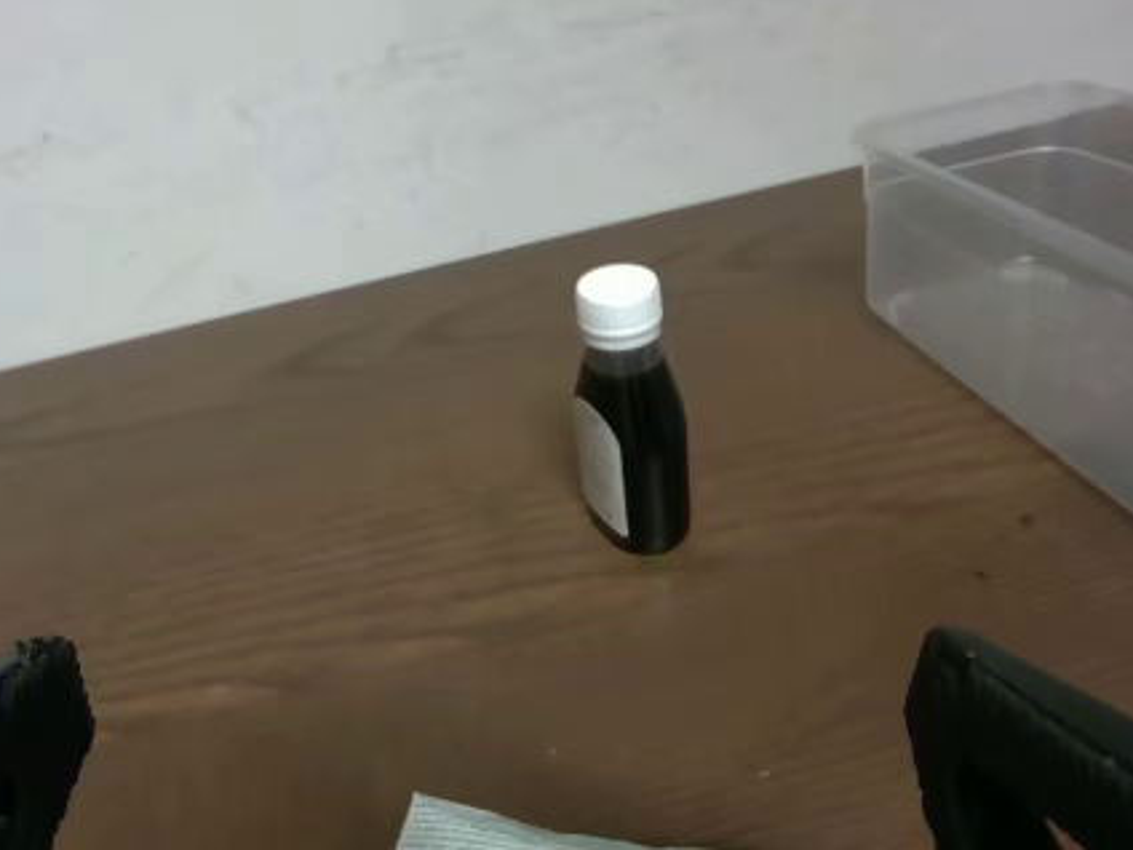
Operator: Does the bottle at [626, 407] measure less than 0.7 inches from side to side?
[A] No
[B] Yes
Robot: A
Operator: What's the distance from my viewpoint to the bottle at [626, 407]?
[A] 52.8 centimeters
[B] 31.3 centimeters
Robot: B
